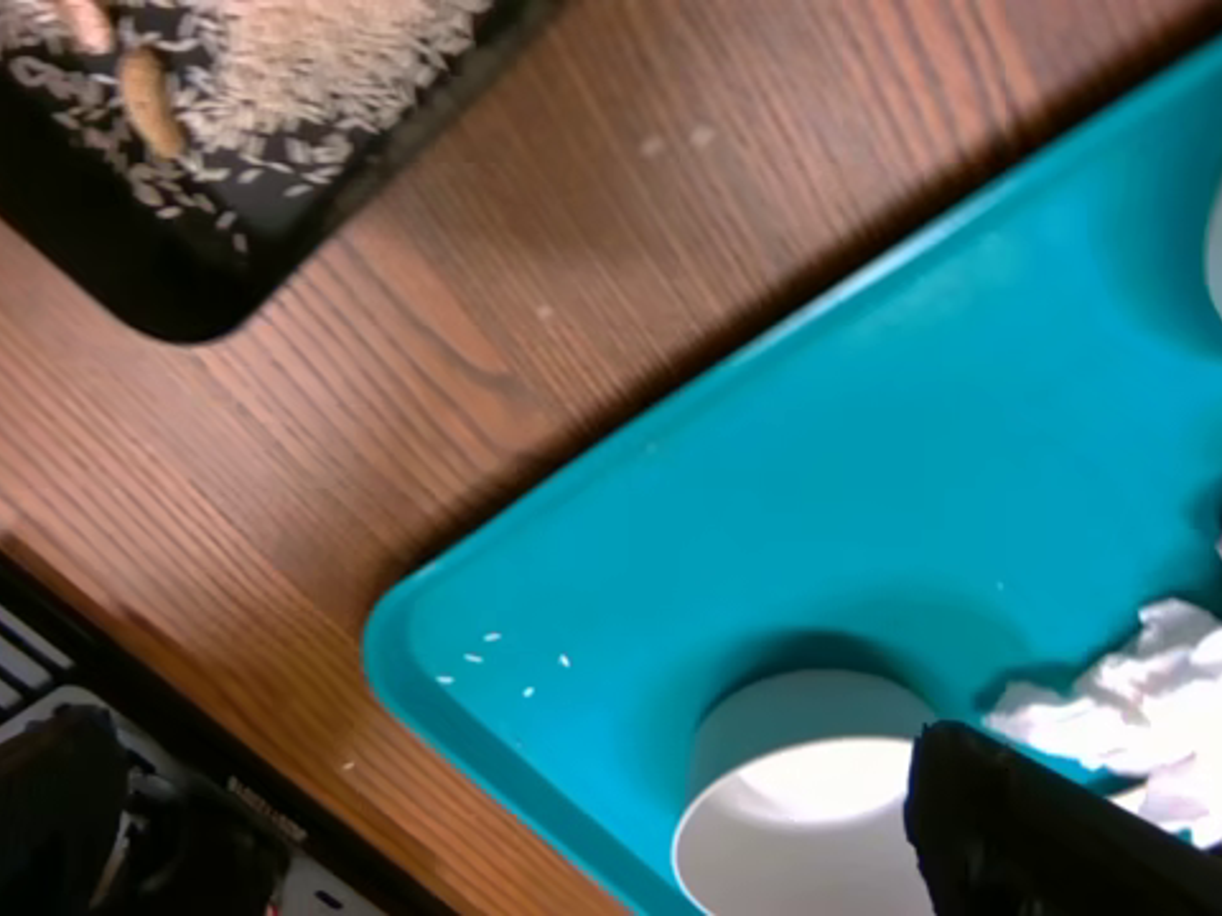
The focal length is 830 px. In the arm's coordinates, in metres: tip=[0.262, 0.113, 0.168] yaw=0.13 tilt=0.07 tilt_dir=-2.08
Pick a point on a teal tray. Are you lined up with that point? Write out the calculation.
Teal tray: pixel (938, 479)
Spot straight below the gripper: (545, 283)
Error right in the image ≈ 0.130 m
Error up in the image ≈ -0.060 m
Image right, in the arm's axes = (cos(yaw), sin(yaw)) = (cos(0.13), sin(0.13)) = (0.992, 0.130)
Image up, in the arm's axes = (-sin(yaw), cos(yaw)) = (-0.130, 0.992)
Move = error right × image right + error up × image up = 0.130 × (0.992, 0.130) + (-0.060) × (-0.130, 0.992) = (0.137, -0.043) m
Target = tip + move = (0.262, 0.113) + (0.137, -0.043) = (0.399, 0.070) m
Length of the move = √(0.137² + (-0.043)²) = 0.144 m
Lined up (within 0.02 m)? 0.144 ≥ 0.02, so no
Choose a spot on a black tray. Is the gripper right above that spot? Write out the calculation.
Black tray: pixel (164, 268)
Spot straight below the gripper: (545, 283)
Error right in the image ≈ -0.110 m
Error up in the image ≈ 0.005 m
Image right, in the arm's axes = (cos(yaw), sin(yaw)) = (cos(0.13), sin(0.13)) = (0.992, 0.130)
Image up, in the arm's axes = (-sin(yaw), cos(yaw)) = (-0.130, 0.992)
Move = error right × image right + error up × image up = -0.110 × (0.992, 0.130) + 0.005 × (-0.130, 0.992) = (-0.110, -0.009) m
Target = tip + move = (0.262, 0.113) + (-0.110, -0.009) = (0.152, 0.104) m
Length of the move = √((-0.110)² + (-0.009)²) = 0.110 m
Lined up (within 0.02 m)? 0.110 ≥ 0.02, so no
